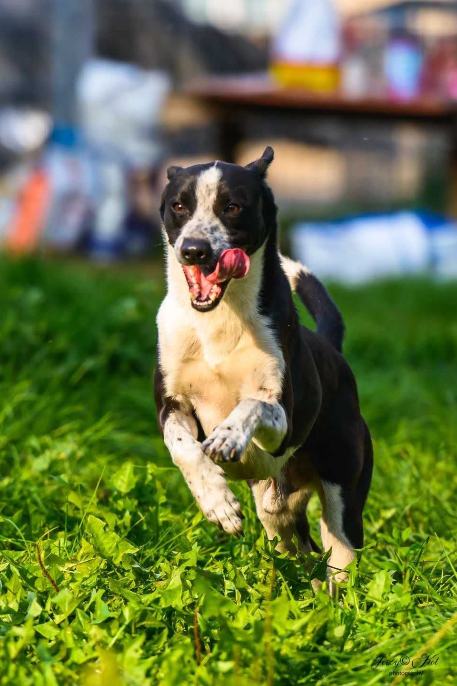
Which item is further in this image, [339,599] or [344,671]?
[339,599]

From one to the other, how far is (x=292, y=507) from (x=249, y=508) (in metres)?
0.33

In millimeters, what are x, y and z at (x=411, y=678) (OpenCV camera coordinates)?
(362, 663, 4292)

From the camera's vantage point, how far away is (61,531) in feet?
18.5

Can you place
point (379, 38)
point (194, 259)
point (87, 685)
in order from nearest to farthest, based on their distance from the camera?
point (87, 685) < point (194, 259) < point (379, 38)

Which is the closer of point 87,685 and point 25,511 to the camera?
point 87,685

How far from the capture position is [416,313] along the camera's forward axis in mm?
14031

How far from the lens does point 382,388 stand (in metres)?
9.37

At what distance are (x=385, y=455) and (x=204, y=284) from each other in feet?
7.63

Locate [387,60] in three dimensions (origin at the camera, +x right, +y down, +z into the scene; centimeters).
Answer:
(134, -238, 1828)

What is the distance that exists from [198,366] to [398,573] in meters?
0.75

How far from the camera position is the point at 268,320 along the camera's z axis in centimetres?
509

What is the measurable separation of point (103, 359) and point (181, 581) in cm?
388

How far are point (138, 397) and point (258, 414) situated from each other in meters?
3.53

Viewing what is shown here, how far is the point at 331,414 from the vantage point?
5527 mm

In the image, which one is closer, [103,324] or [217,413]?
[217,413]

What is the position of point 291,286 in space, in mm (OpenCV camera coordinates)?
(169, -153, 5863)

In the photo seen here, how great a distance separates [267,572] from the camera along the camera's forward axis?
195 inches

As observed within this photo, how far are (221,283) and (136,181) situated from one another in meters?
12.6

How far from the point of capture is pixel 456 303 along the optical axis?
14.4 meters

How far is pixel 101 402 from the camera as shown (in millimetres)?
8023

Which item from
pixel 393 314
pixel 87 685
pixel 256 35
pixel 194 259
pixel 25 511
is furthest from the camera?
pixel 256 35

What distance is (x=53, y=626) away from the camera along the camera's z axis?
4.47 meters
